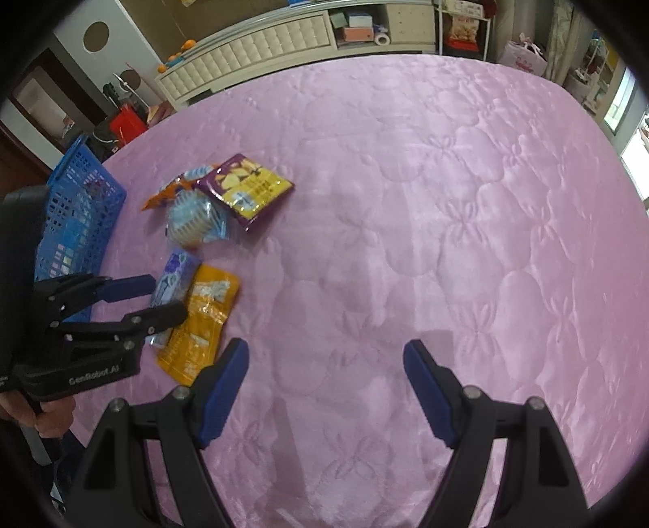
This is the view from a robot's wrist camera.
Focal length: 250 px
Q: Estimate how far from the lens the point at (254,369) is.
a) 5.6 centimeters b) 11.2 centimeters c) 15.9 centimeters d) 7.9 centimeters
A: c) 15.9 centimeters
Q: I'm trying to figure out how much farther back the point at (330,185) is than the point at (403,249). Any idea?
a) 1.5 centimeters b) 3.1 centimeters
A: b) 3.1 centimeters
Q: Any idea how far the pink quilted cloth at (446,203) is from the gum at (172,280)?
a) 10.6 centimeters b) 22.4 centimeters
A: b) 22.4 centimeters
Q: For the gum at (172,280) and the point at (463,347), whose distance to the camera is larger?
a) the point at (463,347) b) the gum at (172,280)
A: b) the gum at (172,280)
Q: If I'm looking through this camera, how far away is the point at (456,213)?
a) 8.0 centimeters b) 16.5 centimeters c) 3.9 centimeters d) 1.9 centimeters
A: b) 16.5 centimeters
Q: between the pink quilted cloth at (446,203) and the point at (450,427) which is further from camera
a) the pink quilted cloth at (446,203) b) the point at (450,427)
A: a) the pink quilted cloth at (446,203)
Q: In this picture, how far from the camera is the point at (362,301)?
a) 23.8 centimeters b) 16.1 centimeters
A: b) 16.1 centimeters
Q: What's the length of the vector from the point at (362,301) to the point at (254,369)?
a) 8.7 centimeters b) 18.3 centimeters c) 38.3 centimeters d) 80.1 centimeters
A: a) 8.7 centimeters
